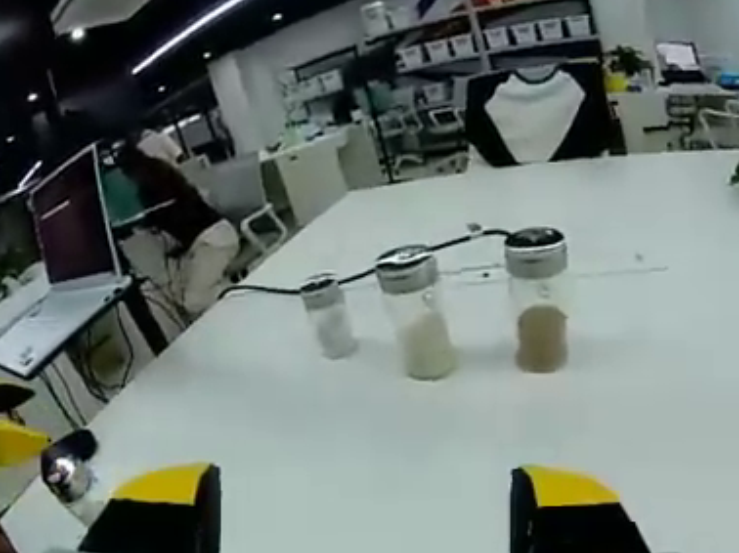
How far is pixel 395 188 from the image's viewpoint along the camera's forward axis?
1147 millimetres

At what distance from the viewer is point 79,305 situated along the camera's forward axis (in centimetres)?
59.9

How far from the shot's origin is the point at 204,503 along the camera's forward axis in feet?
0.265

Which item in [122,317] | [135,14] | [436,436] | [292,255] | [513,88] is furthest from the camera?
[135,14]

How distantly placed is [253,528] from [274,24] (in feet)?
20.798

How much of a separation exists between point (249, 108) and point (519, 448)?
20.819 feet

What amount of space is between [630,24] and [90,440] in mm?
5363

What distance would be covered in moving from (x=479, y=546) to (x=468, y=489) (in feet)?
0.166

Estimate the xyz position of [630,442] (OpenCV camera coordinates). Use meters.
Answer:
(0.201, 0.126, 0.251)

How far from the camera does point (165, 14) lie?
3.448 metres

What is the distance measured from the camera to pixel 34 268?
2301 millimetres

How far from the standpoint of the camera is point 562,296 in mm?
330

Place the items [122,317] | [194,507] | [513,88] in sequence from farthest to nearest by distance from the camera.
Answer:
[122,317]
[513,88]
[194,507]

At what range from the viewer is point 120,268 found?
2.007ft

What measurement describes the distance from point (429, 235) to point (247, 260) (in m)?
1.680

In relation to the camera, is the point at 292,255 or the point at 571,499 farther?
the point at 292,255

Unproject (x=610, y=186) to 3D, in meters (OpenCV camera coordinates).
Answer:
(0.501, -0.189, 0.734)

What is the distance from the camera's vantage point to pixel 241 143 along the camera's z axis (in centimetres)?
581.5

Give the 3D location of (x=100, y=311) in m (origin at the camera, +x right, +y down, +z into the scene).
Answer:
(-0.435, 0.055, 0.562)

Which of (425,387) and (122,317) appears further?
(122,317)

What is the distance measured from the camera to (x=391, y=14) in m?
4.482

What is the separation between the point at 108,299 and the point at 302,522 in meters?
0.509

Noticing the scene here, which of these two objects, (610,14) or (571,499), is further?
(610,14)
